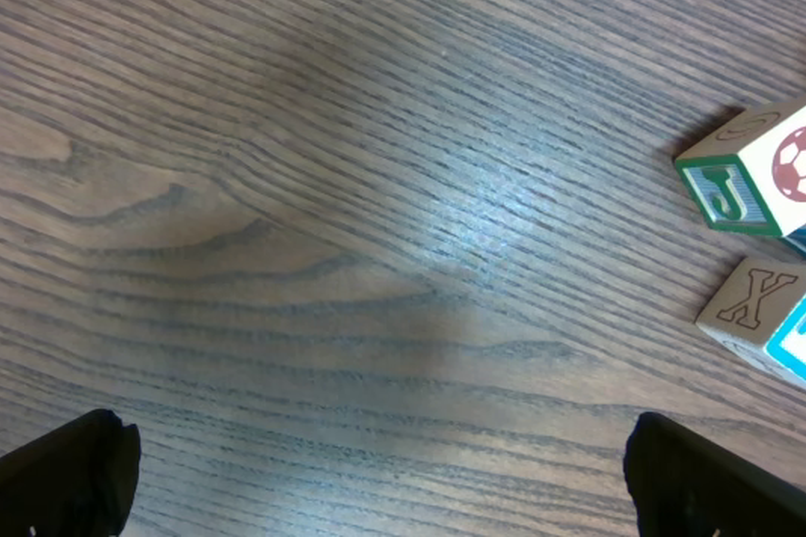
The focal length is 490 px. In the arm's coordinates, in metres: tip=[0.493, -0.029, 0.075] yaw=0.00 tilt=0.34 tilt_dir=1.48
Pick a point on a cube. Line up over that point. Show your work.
Cube: pixel (762, 172)
Where the gripper would land: (353, 336)
Offset right in the picture ≈ 0.114 m
Offset up in the picture ≈ 0.056 m
Picture right, in the arm's axes = (cos(yaw), sin(yaw)) = (cos(0.00), sin(0.00)) = (1.000, 0.000)
Picture up, in the arm's axes = (-sin(yaw), cos(yaw)) = (0.000, 1.000)
Move = offset right × picture right + offset up × picture up = 0.114 × (1.000, 0.000) + 0.056 × (0.000, 1.000) = (0.114, 0.056) m
Target = tip + move = (0.493, -0.029) + (0.114, 0.056) = (0.607, 0.027) m
Distance to move = √(0.114² + 0.056²) = 0.127 m
Lined up before moving (within 0.02 m)? 0.127 ≥ 0.02, so no
